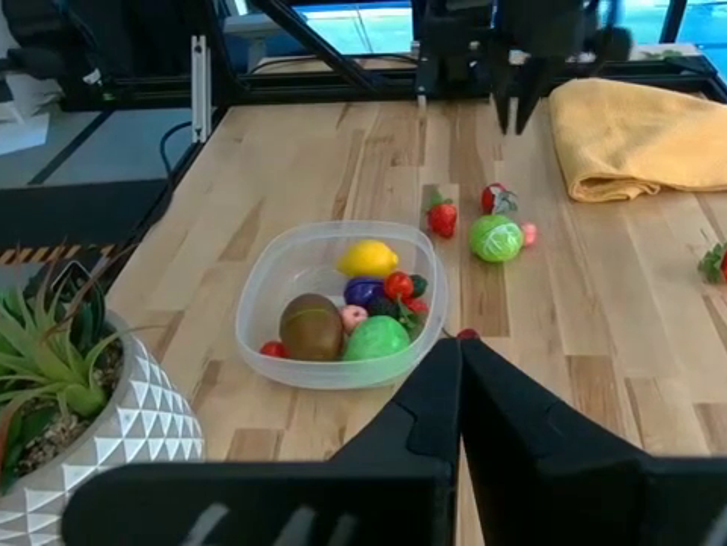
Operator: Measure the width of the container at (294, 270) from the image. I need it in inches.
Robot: ~7.1 inches
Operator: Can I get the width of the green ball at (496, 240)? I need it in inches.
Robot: ~2.0 inches
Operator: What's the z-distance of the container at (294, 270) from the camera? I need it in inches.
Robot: ~19.6 inches
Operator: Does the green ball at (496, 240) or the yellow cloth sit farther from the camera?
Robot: the yellow cloth
